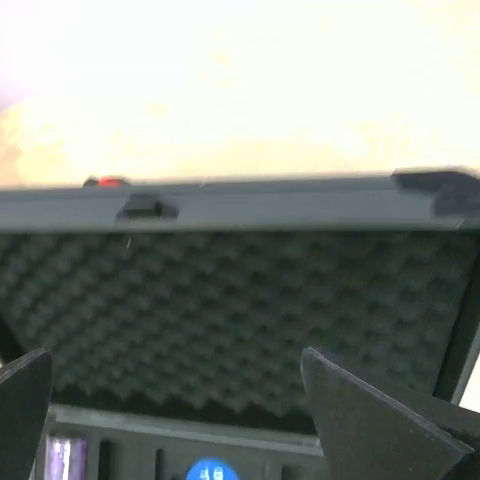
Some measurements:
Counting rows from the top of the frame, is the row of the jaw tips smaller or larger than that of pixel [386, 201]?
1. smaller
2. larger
2.
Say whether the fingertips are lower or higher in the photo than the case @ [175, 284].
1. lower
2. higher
1.
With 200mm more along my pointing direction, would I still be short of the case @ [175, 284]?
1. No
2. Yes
1.
